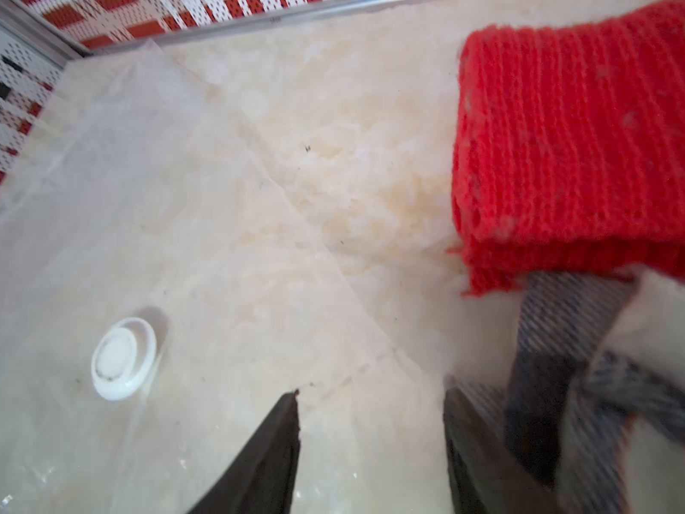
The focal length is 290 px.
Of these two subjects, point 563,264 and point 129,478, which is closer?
point 563,264

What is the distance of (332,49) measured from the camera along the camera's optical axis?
269mm

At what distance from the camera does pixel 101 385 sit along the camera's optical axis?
9.26 inches

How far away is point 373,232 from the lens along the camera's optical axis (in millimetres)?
192

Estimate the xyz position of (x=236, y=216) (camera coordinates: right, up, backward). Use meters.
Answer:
(-0.088, 0.032, -0.249)

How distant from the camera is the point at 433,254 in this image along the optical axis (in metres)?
0.172

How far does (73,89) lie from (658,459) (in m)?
0.706

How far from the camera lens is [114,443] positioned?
0.747ft

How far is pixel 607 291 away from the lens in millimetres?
105

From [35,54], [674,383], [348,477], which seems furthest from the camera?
[35,54]

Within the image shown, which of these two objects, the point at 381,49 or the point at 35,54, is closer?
the point at 381,49

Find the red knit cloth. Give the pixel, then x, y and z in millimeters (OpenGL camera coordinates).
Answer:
[599, 133], at (105, 47, -108)

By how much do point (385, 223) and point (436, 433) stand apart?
11.7cm

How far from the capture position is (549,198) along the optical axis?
0.109m

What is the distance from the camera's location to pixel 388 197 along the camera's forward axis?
0.641ft

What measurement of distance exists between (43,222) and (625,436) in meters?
0.529

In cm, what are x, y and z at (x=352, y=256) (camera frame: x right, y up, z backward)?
(0.8, 0.1, -19.3)

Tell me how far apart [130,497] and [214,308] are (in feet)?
0.411
